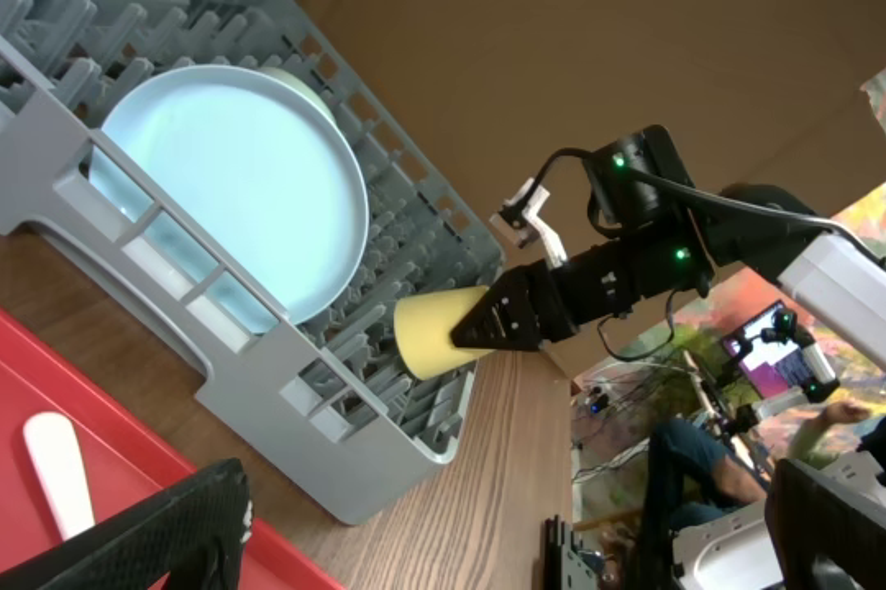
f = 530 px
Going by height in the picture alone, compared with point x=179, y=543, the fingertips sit higher.
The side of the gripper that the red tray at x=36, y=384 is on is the left.
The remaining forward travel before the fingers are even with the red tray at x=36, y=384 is 17.6 cm.
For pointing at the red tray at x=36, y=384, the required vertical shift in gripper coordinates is down.
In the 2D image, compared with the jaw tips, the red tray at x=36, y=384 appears higher.
